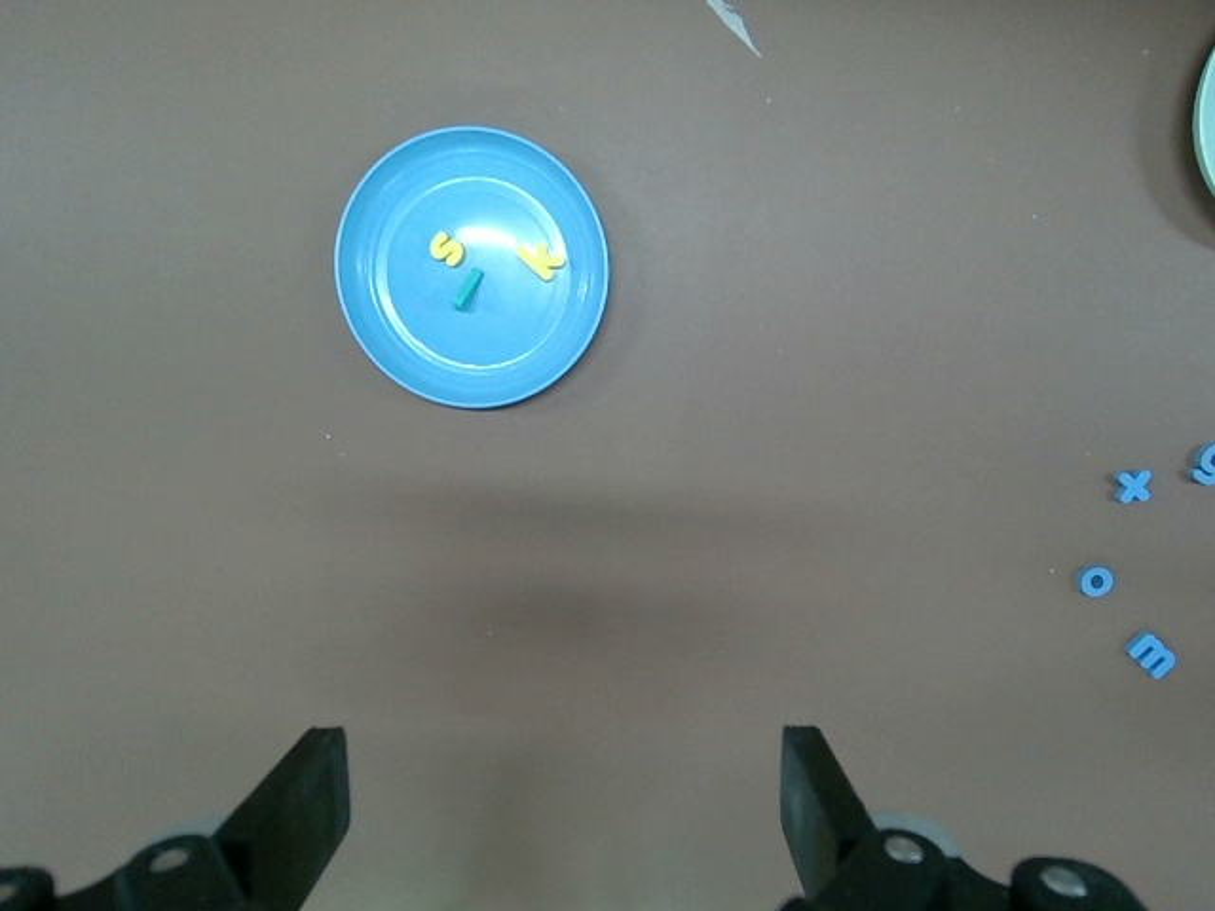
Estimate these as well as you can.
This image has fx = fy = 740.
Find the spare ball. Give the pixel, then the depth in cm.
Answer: not visible
